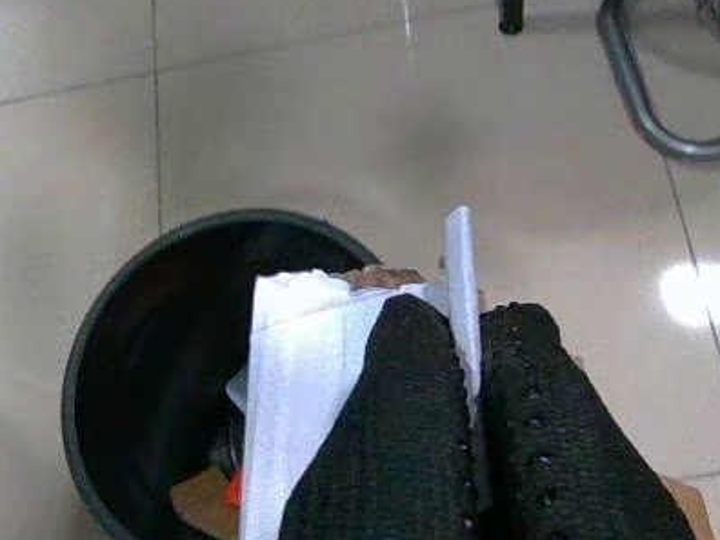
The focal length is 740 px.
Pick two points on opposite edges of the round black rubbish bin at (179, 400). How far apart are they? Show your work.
Real size ~ 23.4 cm
Endpoints: (117, 539), (265, 211)
Size in pixels = sqrt((265 - 117)**2 + (539 - 211)**2) = 360 px
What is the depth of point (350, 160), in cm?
80.6
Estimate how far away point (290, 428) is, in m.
0.10
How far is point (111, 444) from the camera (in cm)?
52.5
